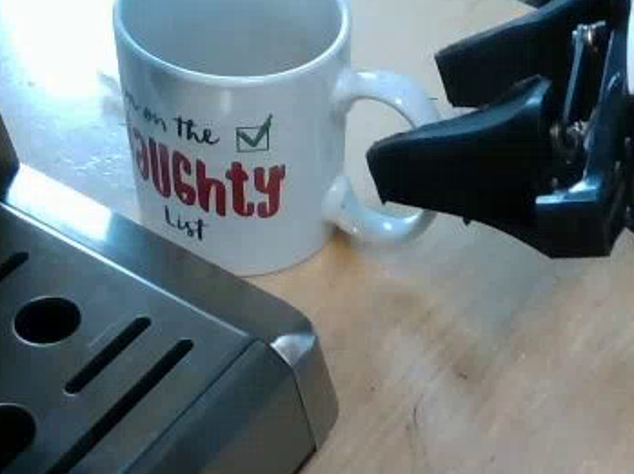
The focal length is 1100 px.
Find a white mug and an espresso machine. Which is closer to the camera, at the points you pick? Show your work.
White mug: at (229, 115), depth: about 36.4 cm
Espresso machine: at (40, 387), depth: about 31.1 cm
Depths: 31.1 < 36.4
Closer to the camera: espresso machine
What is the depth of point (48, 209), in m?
0.360
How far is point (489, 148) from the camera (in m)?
0.352
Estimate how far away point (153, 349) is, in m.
0.324
